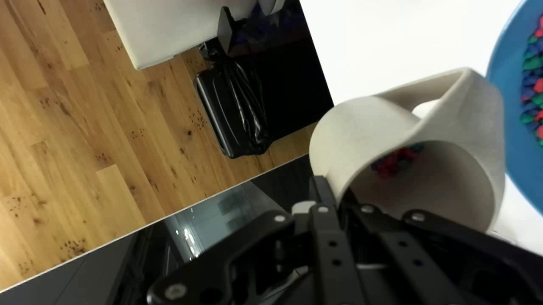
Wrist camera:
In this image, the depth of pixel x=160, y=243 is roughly 583 cm.
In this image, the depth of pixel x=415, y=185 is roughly 19 cm.
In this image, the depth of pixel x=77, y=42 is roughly 165 cm.
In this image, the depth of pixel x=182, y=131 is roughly 180 cm.
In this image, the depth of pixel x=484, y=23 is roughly 25 cm.
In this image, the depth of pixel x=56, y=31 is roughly 162 cm.
